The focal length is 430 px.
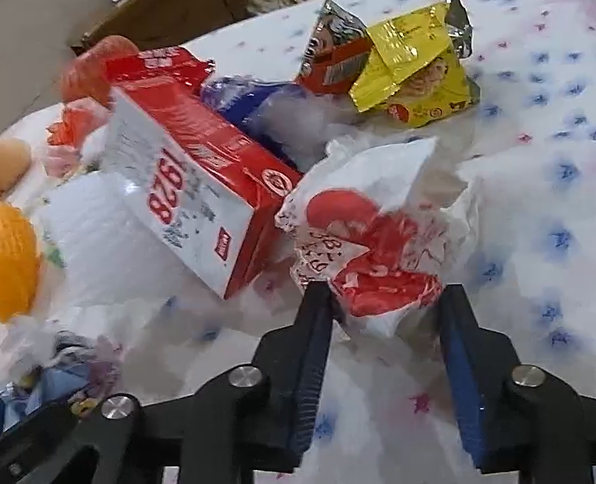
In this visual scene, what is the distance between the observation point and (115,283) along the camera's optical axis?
175mm

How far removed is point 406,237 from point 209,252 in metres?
0.074

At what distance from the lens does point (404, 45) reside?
16.1 cm

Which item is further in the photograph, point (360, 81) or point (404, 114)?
point (404, 114)

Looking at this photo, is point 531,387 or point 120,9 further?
point 120,9

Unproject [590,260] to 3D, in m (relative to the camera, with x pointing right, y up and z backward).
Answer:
(0.092, -0.009, -0.116)

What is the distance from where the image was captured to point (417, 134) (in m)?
0.187

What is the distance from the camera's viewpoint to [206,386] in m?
0.083

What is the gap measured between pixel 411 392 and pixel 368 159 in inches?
2.79

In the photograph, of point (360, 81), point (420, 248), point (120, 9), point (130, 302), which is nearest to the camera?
point (420, 248)

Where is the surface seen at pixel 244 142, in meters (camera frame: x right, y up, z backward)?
(-0.021, 0.037, -0.159)

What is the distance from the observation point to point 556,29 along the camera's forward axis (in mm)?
182

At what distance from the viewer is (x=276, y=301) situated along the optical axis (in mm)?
169

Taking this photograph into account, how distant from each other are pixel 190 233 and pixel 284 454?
0.341 ft

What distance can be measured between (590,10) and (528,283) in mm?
185

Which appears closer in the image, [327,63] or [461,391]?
[461,391]

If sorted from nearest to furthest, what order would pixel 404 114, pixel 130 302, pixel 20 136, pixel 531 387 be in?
1. pixel 531 387
2. pixel 404 114
3. pixel 130 302
4. pixel 20 136

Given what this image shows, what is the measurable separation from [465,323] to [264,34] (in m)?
0.333

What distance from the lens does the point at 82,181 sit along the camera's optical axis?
0.190 metres

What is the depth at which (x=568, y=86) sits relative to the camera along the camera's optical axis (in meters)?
0.159

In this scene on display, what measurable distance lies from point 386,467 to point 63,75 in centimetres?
40.1

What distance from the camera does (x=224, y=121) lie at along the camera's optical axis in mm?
166

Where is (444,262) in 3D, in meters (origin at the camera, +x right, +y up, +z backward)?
(0.041, -0.006, -0.118)
